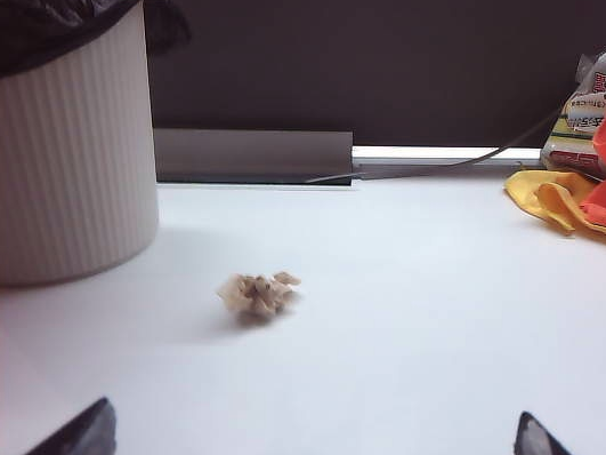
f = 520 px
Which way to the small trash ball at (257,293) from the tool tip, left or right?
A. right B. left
B. left
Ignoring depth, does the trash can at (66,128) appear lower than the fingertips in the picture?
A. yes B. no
B. no
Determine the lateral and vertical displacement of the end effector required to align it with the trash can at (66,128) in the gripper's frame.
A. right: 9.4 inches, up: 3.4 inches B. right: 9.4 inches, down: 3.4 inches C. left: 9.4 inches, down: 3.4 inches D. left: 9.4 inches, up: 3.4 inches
C. left: 9.4 inches, down: 3.4 inches
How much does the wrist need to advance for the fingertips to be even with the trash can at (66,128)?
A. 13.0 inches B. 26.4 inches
A. 13.0 inches
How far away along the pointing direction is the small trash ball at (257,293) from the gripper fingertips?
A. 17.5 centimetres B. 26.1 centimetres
B. 26.1 centimetres
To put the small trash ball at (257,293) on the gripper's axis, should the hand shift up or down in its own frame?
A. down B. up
A. down
